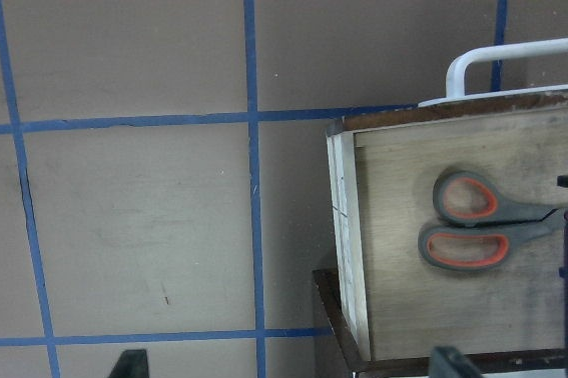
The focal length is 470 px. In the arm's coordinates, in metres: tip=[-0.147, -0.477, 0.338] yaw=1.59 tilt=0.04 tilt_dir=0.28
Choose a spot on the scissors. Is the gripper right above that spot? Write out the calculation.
Scissors: pixel (493, 224)
Going straight down, the gripper lands at: (270, 197)
Gap right in the image ~ 0.172 m
Gap up in the image ~ -0.004 m
Image right, in the arm's axes = (cos(yaw), sin(yaw)) = (cos(1.59), sin(1.59)) = (-0.019, 1.000)
Image up, in the arm's axes = (-sin(yaw), cos(yaw)) = (-1.000, -0.019)
Move = gap right * image right + gap up * image up = 0.172 * (-0.019, 1.000) + (-0.004) * (-1.000, -0.019) = (0.001, 0.172) m
New position = tip + move = (-0.147, -0.477) + (0.001, 0.172) = (-0.146, -0.305) m
Distance to move = sqrt(0.001**2 + 0.172**2) = 0.172 m
Lined up (within 0.02 m)? 0.172 >= 0.02, so no
